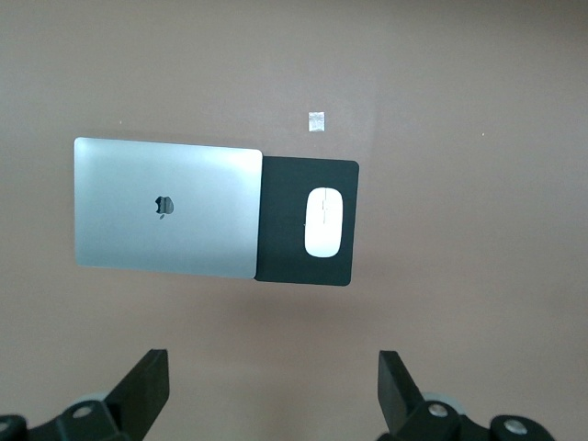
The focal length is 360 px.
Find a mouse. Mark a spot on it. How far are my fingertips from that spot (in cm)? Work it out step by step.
Where the fingertips would meet: pixel (274, 359), depth: about 16.4 cm
Mouse: pixel (323, 225), depth: about 58.0 cm
Forward = object depth - fingertip depth = 58.0 - 16.4 = 41.6 cm
Right of the fingertips: about 5.4 cm
Down from the fingertips: about -6.1 cm
Straight-line distance = sqrt(forward^2 + right^2 + down^2) = sqrt(41.6^2 + 5.4^2 + (-6.1)^2) = 42.4 cm
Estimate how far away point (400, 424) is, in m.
0.117
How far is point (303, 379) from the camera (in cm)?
62.5
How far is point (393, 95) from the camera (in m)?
0.549
